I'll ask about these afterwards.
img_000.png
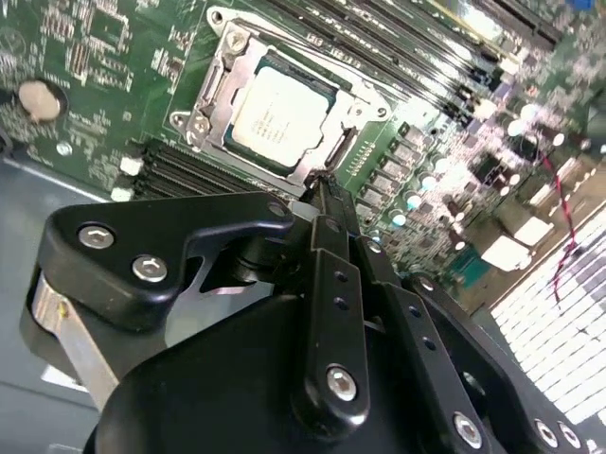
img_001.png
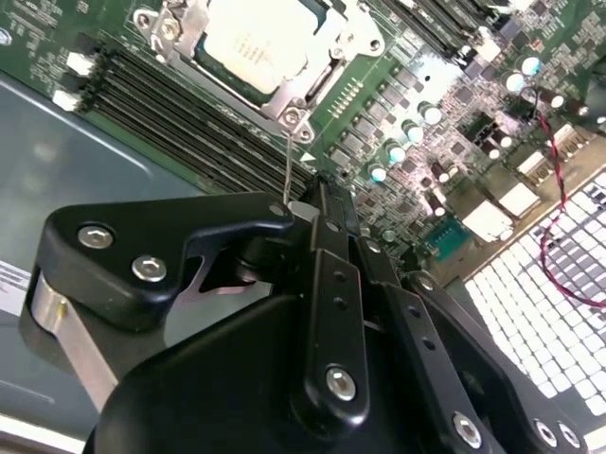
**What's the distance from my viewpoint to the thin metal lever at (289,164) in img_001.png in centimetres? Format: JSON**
{"estimate_cm": 21.0}

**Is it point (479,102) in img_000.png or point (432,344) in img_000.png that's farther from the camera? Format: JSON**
{"estimate": "point (479,102) in img_000.png"}

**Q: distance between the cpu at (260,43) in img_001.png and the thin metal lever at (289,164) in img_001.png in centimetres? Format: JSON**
{"estimate_cm": 6.4}

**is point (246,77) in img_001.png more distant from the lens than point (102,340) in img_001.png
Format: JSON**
{"estimate": true}

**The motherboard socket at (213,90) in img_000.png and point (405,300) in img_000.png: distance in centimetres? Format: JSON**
{"estimate_cm": 14.5}

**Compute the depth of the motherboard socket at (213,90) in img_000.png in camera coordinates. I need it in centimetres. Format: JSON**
{"estimate_cm": 19.0}

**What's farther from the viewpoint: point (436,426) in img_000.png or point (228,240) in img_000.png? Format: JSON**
{"estimate": "point (228,240) in img_000.png"}

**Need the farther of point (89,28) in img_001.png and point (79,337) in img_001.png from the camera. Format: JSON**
{"estimate": "point (89,28) in img_001.png"}

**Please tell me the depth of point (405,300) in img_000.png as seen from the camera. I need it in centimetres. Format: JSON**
{"estimate_cm": 9.9}

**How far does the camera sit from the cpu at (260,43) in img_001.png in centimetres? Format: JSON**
{"estimate_cm": 17.3}

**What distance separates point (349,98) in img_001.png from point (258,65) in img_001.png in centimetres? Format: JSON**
{"estimate_cm": 4.9}

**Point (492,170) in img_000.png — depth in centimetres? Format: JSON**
{"estimate_cm": 21.0}

